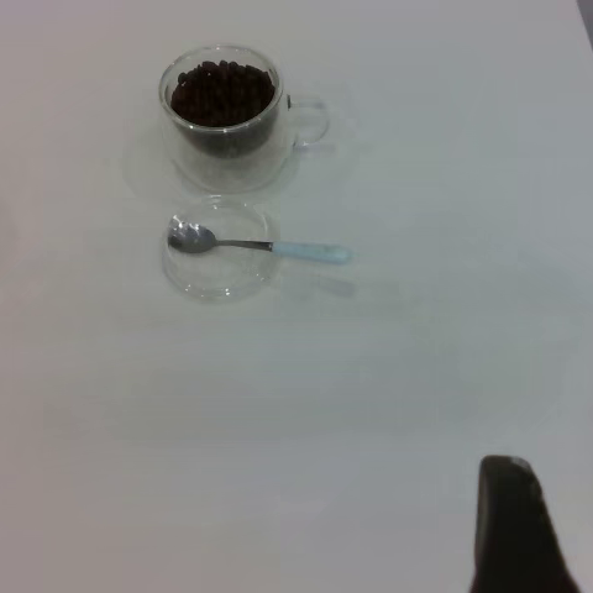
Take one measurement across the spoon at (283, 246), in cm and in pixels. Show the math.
Physical size: about 13.6 cm
Edges: (168, 236), (350, 253)
Apparent size = sqrt((350 - 168)^2 + (253 - 236)^2) = 183 px
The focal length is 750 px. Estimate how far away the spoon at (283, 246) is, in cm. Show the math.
Distance = focal length * physical size / apparent size = 750 * 13.6 / 183 = 55.7 cm
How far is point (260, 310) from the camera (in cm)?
53.3
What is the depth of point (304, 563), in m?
0.447
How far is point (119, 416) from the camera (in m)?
0.492
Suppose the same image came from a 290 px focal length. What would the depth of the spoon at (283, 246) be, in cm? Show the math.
Distance = focal length * physical size / apparent size = 290 * 13.6 / 183 = 21.6 cm
